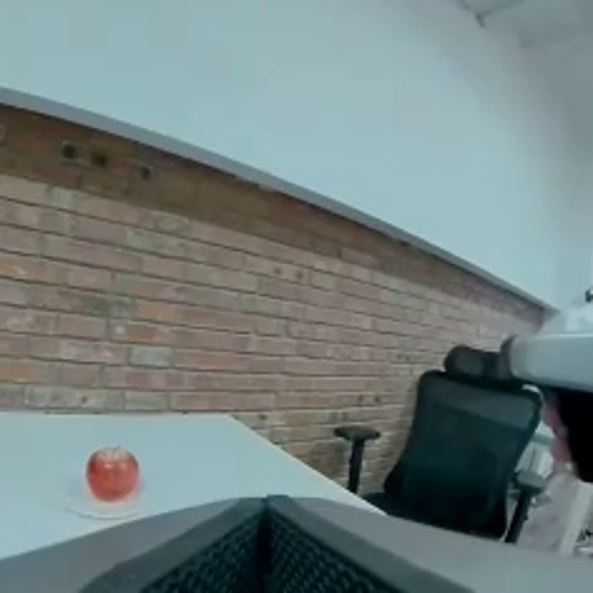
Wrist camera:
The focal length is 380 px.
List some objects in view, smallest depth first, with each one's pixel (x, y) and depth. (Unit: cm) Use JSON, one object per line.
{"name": "red apple", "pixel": [111, 473], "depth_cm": 50.7}
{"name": "white plate", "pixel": [79, 498], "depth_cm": 52.3}
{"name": "black office chair", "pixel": [458, 468], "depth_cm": 131.5}

